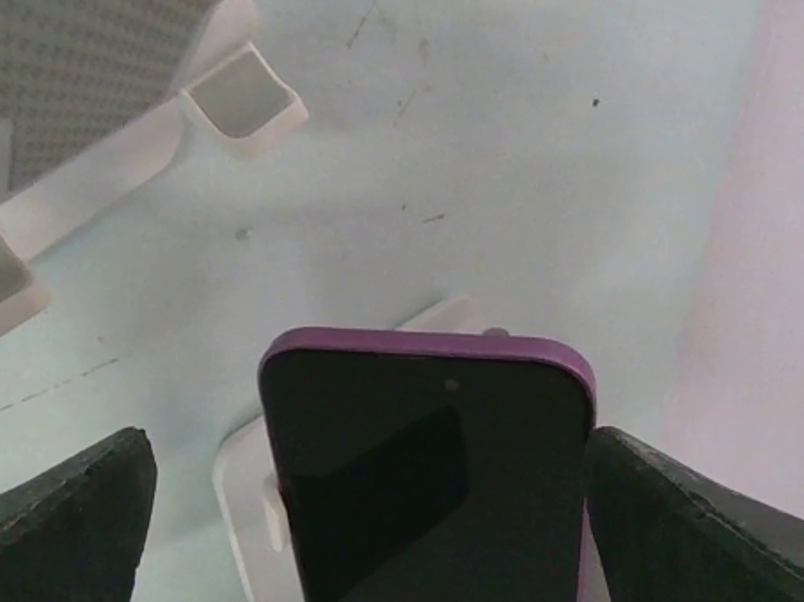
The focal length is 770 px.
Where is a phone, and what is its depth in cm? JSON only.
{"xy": [430, 427], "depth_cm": 15.9}
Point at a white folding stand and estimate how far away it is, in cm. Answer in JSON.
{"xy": [247, 444], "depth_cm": 20.8}
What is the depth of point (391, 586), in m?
0.189
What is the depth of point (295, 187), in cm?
19.9
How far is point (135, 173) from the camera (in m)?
0.160
